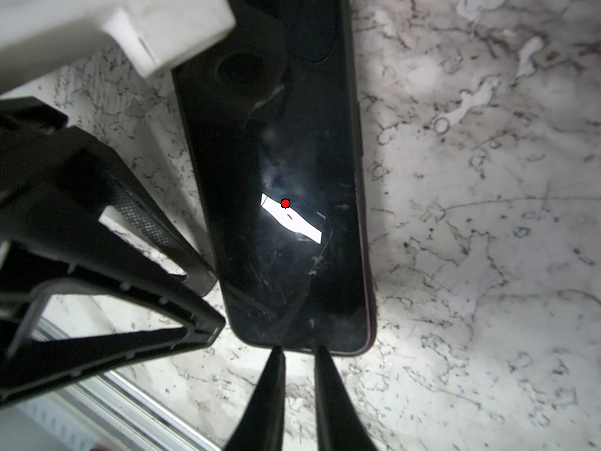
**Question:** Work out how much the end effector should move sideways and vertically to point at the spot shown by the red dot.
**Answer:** Left 0.5 cm and up 4.4 cm.

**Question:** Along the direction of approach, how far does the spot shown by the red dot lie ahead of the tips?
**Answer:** Around 3.6 cm.

